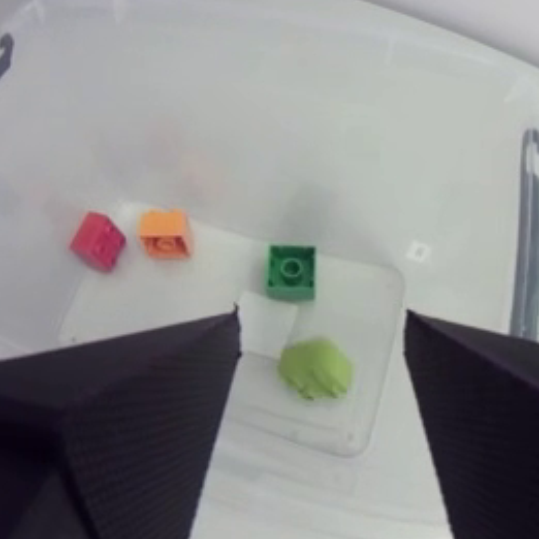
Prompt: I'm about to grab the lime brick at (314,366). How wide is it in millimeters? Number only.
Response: 46

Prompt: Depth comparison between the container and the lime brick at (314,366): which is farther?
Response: lime brick

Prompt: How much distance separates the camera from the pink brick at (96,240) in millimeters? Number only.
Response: 294

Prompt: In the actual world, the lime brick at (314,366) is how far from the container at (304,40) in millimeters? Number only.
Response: 177

